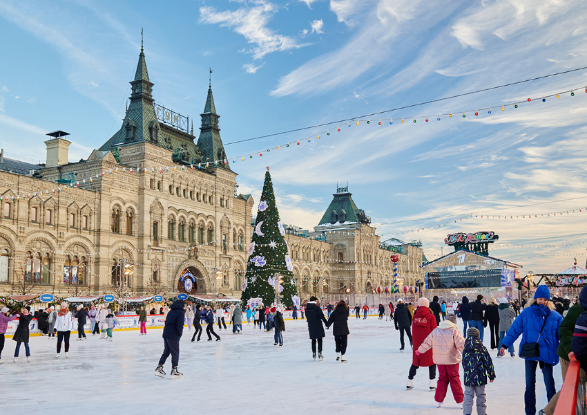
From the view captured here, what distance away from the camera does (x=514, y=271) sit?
2229 inches

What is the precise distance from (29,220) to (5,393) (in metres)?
28.6

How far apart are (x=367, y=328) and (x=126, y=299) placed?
17.9 metres

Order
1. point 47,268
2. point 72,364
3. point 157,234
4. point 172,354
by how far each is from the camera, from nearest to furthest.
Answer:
point 172,354
point 72,364
point 47,268
point 157,234

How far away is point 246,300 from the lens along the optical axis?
129 ft

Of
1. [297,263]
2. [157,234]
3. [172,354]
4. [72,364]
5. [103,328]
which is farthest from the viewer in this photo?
[297,263]

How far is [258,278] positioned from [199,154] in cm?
2011

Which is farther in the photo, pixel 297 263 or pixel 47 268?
pixel 297 263

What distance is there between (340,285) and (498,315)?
6382 centimetres

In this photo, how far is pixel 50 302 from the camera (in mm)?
33750

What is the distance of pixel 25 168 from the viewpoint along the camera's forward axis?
45219 millimetres

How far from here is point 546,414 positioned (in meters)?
4.29

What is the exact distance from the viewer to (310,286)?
7206 centimetres

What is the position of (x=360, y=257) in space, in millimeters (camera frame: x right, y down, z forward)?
(9976, 7495, 79688)

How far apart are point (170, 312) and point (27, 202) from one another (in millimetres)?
28816

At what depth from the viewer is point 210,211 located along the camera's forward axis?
51688 millimetres

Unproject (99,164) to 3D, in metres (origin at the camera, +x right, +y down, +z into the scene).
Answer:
(-14.71, -3.21, 40.28)

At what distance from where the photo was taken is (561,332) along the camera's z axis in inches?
199

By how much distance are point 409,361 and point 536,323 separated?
273 inches

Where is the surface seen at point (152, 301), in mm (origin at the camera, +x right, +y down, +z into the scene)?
(-10122, 6790, 38344)

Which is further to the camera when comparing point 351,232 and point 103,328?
point 351,232

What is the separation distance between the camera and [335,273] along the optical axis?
259ft

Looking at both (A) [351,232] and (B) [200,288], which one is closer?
(B) [200,288]
